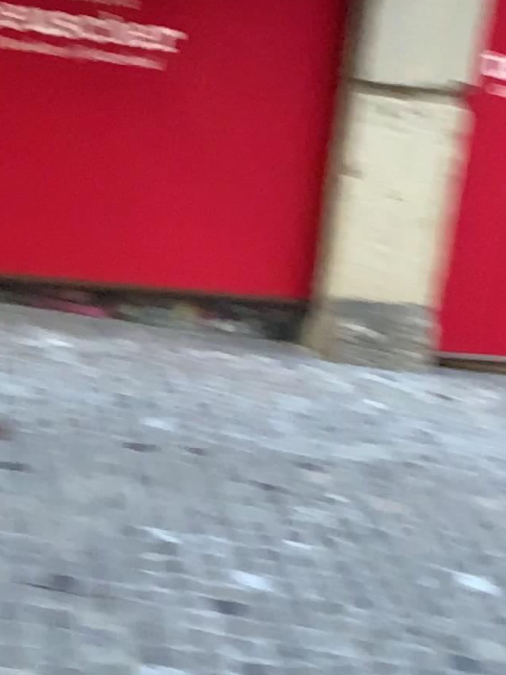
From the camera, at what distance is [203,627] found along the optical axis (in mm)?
2958

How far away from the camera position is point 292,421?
4.81m

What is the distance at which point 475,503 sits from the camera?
4.24 m

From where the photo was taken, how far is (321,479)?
13.8 ft

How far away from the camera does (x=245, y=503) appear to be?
386 cm
